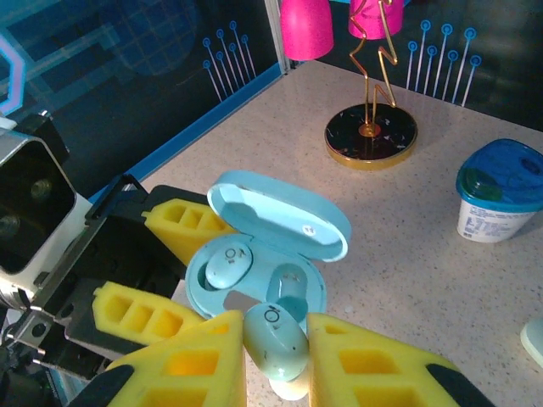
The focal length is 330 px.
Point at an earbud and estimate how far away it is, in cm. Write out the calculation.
Location: (231, 262)
Opposite edges: (209, 284), (247, 246)
Size in pixels = sqrt((247 - 209)**2 + (284 - 246)**2) = 54 px
True size ~ 2.1 cm
Distance from the camera = focal length * true size / size in pixels = 330 * 2.1 / 54 = 12.8 cm
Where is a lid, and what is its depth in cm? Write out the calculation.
Location: (287, 216)
Opposite edges: (210, 188), (349, 240)
Size in pixels = sqrt((349 - 210)**2 + (240 - 188)**2) = 148 px
True size ~ 5.7 cm
Distance from the camera = focal length * true size / size in pixels = 330 * 5.7 / 148 = 12.7 cm
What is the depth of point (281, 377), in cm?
8.4
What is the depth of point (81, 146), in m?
0.611
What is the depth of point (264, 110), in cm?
70.7
